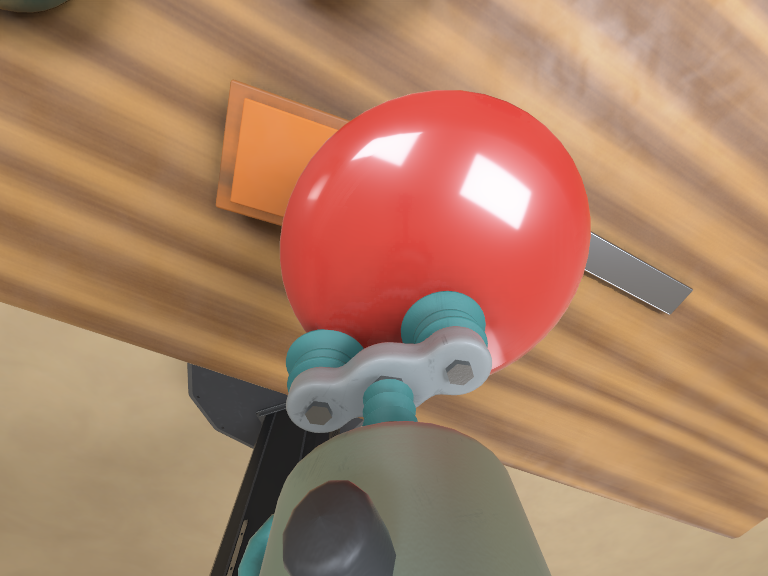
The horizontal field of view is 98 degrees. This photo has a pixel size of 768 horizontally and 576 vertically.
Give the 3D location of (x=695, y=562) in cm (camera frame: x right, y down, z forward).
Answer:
(187.5, 165.3, 201.7)

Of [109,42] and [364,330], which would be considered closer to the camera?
[364,330]

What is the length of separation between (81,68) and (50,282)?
0.17 m

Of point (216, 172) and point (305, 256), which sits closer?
point (305, 256)

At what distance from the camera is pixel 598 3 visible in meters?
0.22

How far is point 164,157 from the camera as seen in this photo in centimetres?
24.0

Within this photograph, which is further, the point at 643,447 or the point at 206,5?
the point at 643,447

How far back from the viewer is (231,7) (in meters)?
0.21

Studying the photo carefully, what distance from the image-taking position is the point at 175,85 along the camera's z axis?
223 mm

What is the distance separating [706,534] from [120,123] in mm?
3016

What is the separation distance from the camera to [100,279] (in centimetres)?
27.4

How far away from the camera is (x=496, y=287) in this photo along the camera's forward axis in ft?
0.41

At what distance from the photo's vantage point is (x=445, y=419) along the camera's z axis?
361 millimetres

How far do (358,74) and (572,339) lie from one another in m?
0.30

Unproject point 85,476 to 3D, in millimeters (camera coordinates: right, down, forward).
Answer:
(-1273, 804, 1428)

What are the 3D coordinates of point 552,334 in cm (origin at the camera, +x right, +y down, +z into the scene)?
(16.3, 4.5, 32.3)

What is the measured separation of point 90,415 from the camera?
4.257ft

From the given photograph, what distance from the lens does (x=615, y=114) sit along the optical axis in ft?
0.81

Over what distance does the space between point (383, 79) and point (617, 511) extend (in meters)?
2.36

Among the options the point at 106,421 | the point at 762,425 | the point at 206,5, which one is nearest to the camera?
the point at 206,5

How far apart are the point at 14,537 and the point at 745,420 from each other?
2.64 meters

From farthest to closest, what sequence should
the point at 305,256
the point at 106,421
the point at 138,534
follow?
the point at 138,534 > the point at 106,421 > the point at 305,256

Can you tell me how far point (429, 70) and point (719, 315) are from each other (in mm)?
357
